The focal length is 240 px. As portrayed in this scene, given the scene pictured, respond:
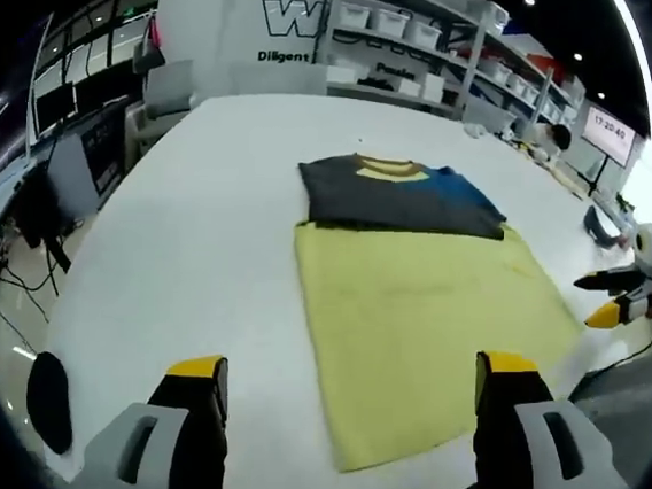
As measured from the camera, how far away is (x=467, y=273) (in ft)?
0.817

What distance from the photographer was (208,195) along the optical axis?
303 mm

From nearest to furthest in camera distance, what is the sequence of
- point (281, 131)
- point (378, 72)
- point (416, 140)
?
1. point (281, 131)
2. point (416, 140)
3. point (378, 72)

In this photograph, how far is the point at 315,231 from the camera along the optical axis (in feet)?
0.882

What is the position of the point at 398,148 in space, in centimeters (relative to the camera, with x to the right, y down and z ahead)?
(16.6, -22.4, 51.8)

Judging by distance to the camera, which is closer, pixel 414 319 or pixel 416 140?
pixel 414 319

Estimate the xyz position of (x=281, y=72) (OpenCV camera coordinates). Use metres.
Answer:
(-0.218, -0.786, 0.905)

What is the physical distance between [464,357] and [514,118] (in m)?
3.836

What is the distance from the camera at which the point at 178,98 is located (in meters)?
1.476

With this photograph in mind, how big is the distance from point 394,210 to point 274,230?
0.156 meters

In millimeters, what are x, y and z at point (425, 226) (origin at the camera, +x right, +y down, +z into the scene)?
(128, -24, 298)

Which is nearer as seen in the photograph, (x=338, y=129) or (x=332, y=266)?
(x=332, y=266)

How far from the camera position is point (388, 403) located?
14.5 centimetres

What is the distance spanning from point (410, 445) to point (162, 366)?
195mm

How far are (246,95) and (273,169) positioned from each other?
73.5 centimetres

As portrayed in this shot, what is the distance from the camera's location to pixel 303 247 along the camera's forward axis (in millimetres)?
250

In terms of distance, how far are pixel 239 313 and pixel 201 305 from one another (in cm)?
3.7

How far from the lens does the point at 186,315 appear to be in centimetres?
17.9

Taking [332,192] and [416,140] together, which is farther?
[416,140]

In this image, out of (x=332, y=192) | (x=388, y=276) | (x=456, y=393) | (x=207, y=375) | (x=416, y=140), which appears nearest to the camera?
(x=207, y=375)

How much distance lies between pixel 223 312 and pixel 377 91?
7.359ft

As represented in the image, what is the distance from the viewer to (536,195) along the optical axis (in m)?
0.514

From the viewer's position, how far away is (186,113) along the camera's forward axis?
1.573 meters
